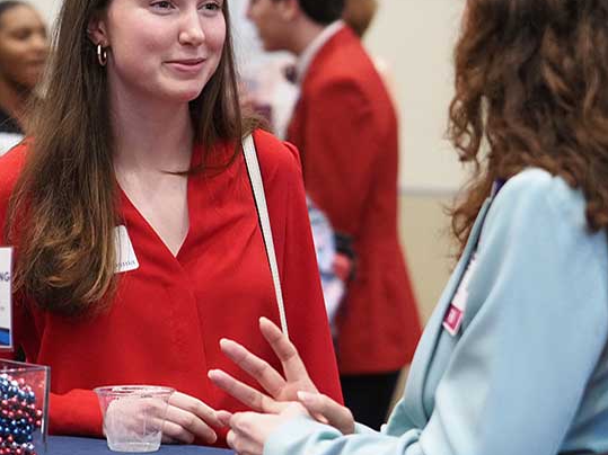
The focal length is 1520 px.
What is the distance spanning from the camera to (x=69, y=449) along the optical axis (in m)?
2.05

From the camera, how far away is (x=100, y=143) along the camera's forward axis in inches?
92.4

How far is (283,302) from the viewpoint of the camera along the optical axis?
236cm

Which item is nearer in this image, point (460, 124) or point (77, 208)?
point (460, 124)

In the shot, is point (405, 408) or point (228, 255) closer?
point (405, 408)

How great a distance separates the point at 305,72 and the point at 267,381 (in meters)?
2.78

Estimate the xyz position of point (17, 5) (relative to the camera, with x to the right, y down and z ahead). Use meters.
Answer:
(-1.00, -0.77, 5.29)

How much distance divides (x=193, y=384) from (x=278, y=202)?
34 centimetres

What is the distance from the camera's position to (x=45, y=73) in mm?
2467

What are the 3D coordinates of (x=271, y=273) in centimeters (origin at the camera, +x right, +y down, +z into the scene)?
(-5, 7, 233)

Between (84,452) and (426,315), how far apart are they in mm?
4468

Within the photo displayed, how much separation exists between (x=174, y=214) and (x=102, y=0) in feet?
1.16

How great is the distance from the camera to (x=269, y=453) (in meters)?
1.76

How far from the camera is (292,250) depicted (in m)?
2.40

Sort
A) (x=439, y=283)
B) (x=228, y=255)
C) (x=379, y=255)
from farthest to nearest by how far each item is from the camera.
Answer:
(x=439, y=283) > (x=379, y=255) > (x=228, y=255)

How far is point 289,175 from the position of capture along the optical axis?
2446 millimetres

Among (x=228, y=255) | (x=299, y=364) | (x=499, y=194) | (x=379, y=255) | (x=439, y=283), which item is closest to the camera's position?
(x=499, y=194)

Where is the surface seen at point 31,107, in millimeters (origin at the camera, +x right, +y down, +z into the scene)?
(-454, -200, 2533)

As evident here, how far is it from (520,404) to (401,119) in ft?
16.5

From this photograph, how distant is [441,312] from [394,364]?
110 inches

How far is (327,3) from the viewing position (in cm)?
468

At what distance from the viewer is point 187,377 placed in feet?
7.35

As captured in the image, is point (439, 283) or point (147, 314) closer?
point (147, 314)
